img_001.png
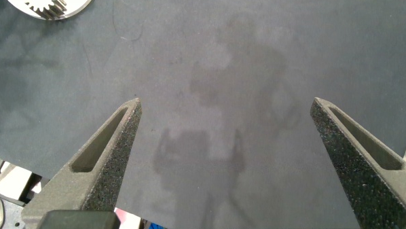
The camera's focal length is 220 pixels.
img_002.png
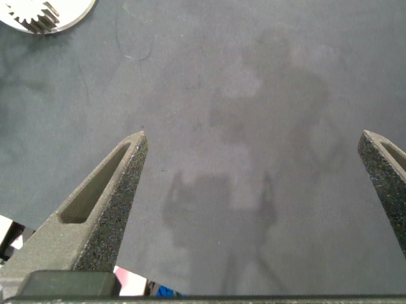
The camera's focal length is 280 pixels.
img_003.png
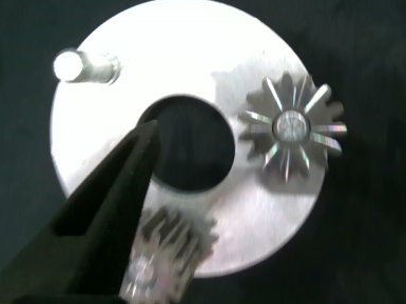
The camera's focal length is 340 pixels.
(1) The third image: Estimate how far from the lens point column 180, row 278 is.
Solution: 0.157 metres.
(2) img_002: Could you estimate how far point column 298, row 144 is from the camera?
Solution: 0.327 metres.
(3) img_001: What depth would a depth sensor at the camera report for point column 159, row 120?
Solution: 0.324 metres.
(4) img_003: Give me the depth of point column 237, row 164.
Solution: 0.164 metres.
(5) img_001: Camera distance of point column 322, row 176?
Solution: 0.334 metres.
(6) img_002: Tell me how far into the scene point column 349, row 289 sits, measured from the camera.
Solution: 0.317 metres.
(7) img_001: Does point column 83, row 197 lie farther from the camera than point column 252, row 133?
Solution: No.
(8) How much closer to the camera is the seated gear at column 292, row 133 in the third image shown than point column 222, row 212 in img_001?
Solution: 0.210 metres.
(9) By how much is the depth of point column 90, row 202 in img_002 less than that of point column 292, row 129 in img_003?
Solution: 0.021 metres.
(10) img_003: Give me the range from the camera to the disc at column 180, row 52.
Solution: 0.161 metres.
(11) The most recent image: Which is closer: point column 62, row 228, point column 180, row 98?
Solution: Point column 62, row 228.
